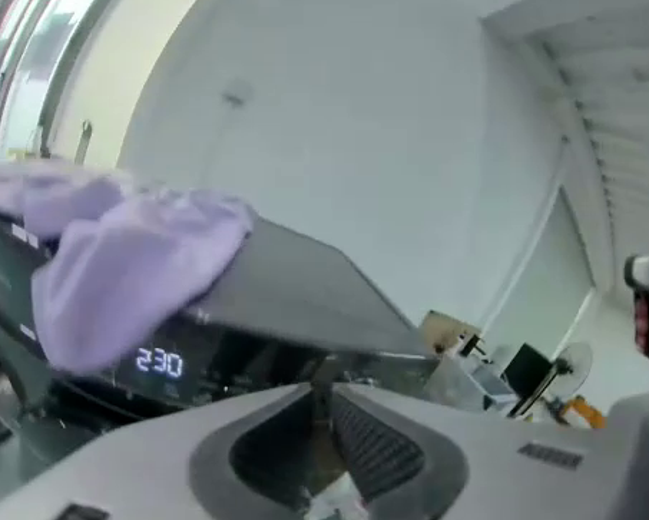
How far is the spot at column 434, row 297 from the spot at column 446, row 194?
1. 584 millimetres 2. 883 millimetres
1.
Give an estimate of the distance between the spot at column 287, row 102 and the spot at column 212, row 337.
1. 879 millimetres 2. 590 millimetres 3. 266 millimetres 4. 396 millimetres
1.
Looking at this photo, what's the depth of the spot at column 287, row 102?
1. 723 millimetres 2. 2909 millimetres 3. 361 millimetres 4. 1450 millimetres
1.
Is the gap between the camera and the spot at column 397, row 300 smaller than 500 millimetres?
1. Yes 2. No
2.
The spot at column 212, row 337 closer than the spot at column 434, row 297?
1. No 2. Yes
2.
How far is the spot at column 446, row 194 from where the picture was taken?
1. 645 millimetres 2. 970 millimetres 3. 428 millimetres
2.
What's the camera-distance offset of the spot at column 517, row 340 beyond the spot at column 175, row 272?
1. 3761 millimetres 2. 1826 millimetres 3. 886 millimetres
2.
